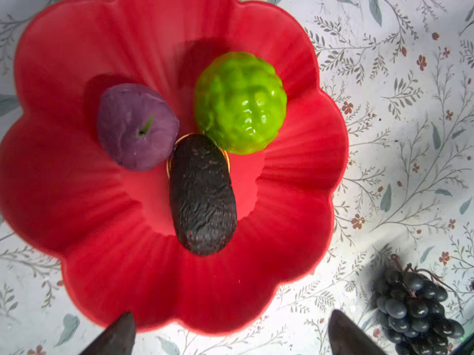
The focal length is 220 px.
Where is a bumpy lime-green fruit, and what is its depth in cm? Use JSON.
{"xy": [240, 93], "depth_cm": 14.7}
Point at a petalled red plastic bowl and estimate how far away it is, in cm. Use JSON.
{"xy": [89, 211], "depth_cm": 17.0}
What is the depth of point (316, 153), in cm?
21.2
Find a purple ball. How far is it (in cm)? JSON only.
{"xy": [137, 120], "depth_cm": 14.4}
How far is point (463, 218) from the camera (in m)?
0.319
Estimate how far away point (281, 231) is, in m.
0.219
